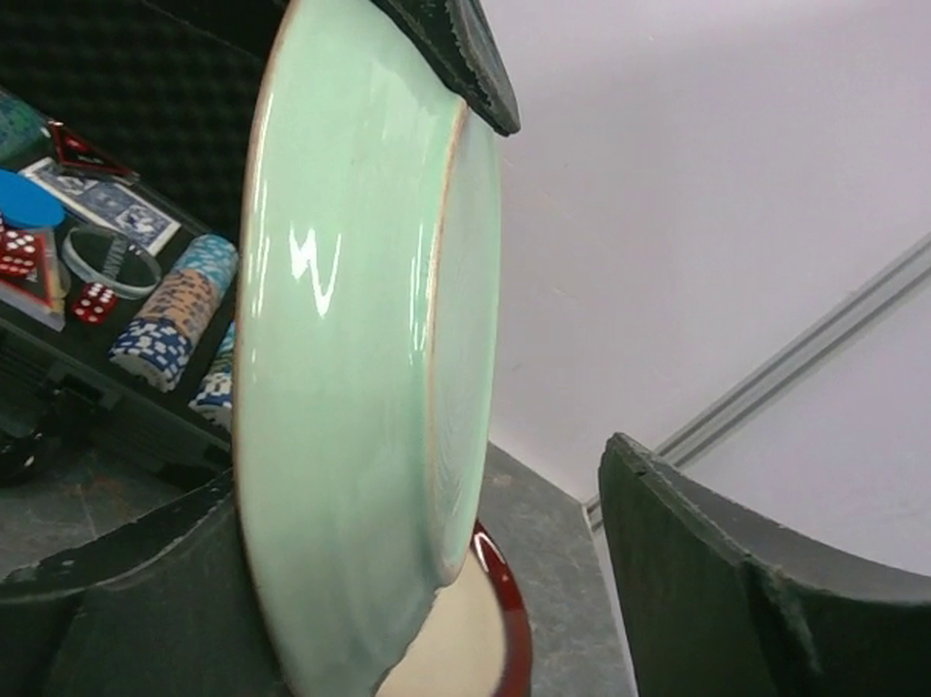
[request] The pale green plate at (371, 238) left of the gripper?
A. No
B. Yes
[reply] B.
[request] Give the depth of the pale green plate relative to the camera.
A. 10.8 centimeters
B. 1.7 centimeters
C. 5.8 centimeters
D. 3.1 centimeters
[reply] A.
